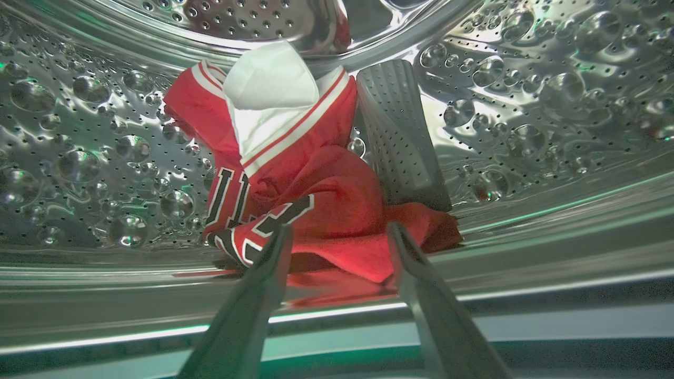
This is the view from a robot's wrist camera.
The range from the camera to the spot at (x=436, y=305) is 6.6 centimeters.
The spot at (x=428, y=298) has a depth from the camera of 6.9 centimeters.
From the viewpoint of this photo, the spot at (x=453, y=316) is 6.3 centimeters away.
